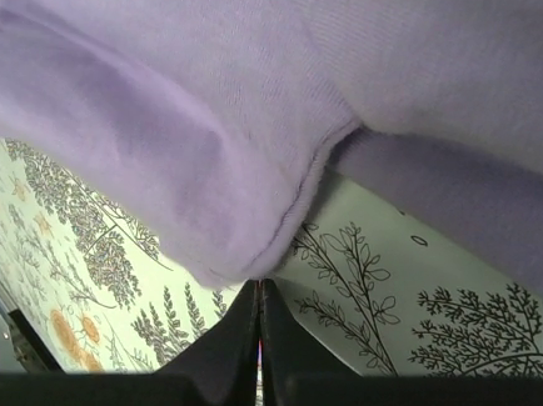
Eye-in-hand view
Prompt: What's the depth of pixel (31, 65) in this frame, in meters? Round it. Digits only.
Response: 0.14

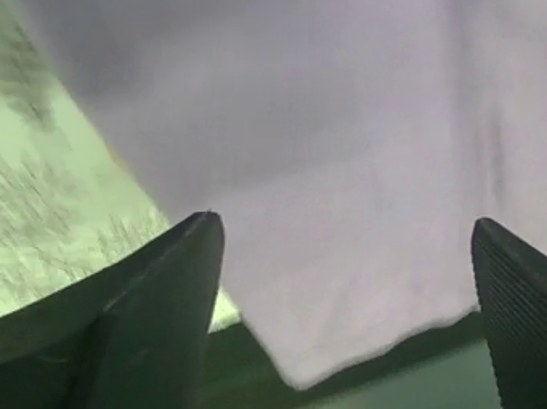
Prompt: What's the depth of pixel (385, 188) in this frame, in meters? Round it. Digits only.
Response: 0.25

